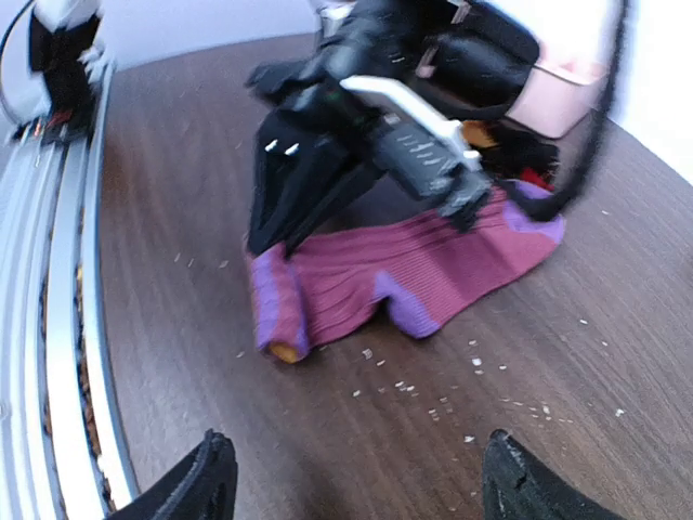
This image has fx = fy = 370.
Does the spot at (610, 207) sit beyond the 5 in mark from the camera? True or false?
True.
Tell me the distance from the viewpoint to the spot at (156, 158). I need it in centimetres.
29.6 cm.
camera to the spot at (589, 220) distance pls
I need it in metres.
0.286 m.
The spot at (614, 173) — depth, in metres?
0.355 m.
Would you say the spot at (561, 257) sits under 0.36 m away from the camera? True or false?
True.
